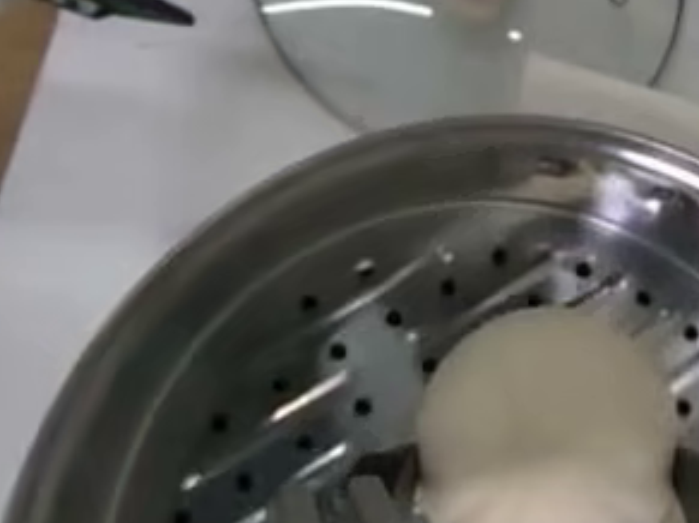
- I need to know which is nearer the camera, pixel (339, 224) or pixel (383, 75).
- Closer: pixel (339, 224)
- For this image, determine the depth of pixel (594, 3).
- 0.473 meters.
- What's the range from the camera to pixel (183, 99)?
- About 0.476 meters.
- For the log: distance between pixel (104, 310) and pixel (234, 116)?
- I'd say 0.128 meters.
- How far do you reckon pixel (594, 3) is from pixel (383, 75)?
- They're about 0.140 meters apart.
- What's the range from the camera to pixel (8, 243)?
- Roughly 0.462 meters.
